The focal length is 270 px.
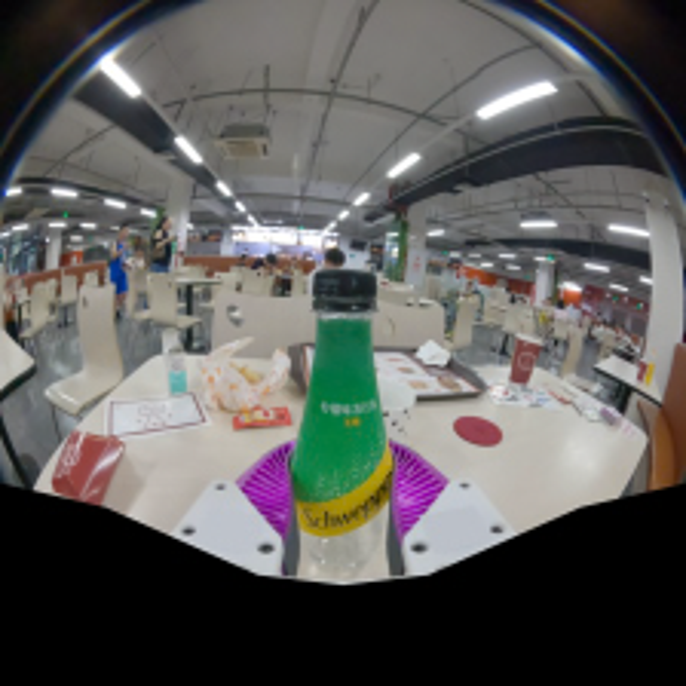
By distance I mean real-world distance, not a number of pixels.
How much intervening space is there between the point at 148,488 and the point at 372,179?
6.787 metres

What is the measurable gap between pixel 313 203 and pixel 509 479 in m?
8.051

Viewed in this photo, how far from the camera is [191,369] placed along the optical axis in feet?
1.572

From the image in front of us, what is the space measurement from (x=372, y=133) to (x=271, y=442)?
195.17 inches

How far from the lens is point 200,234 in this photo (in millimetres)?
6509

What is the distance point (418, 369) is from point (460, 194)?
20.069ft

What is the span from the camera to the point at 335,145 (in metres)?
4.117

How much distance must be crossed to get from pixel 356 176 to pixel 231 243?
389.4cm

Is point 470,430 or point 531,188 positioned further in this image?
point 531,188

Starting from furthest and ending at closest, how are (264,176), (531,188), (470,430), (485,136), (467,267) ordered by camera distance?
1. (467,267)
2. (264,176)
3. (531,188)
4. (485,136)
5. (470,430)

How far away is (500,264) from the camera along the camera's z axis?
6.718 meters

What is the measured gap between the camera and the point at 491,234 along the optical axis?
21.524ft

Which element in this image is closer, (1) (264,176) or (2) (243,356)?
(2) (243,356)

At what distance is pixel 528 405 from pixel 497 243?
7863 millimetres

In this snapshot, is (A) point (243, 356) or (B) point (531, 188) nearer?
(A) point (243, 356)

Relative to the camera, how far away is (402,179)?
5.400 meters

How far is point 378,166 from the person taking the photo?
4.865 m

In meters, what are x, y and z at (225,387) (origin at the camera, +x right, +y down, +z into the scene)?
(-0.171, 0.066, 0.353)

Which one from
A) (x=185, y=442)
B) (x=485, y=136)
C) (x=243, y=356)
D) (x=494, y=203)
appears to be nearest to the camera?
(x=185, y=442)

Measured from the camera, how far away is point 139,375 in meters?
0.405

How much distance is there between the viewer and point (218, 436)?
0.304 meters

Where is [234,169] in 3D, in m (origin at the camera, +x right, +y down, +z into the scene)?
(-2.622, -4.074, 4.972)

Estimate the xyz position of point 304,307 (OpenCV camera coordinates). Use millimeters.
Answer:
(-128, -108, 848)
